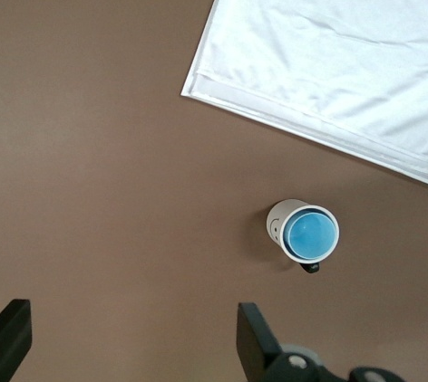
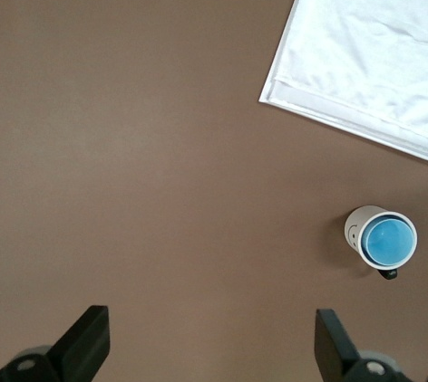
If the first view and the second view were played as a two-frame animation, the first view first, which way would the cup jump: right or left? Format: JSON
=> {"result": "right"}
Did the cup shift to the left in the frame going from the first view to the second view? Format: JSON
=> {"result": "no"}
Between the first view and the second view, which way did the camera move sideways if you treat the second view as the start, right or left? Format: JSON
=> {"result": "right"}
